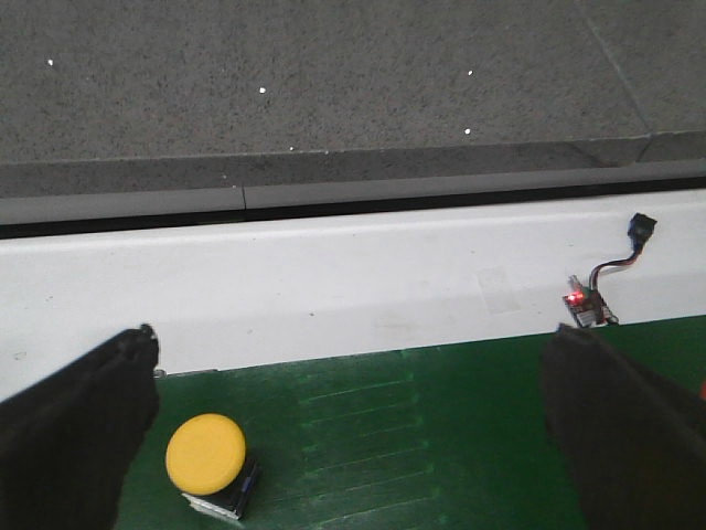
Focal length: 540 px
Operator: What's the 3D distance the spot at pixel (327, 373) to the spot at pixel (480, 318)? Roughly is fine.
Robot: 17 cm
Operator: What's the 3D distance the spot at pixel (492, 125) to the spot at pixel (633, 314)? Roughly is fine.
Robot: 21 cm
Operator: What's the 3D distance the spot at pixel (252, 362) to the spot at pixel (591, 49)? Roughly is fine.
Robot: 47 cm
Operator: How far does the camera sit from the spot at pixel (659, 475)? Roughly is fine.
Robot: 7 cm
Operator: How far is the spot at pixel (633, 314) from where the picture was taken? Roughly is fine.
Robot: 49 cm
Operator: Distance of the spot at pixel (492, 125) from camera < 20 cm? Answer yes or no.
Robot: No
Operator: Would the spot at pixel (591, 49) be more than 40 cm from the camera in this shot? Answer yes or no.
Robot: Yes
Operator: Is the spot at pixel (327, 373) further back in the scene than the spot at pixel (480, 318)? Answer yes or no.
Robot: No
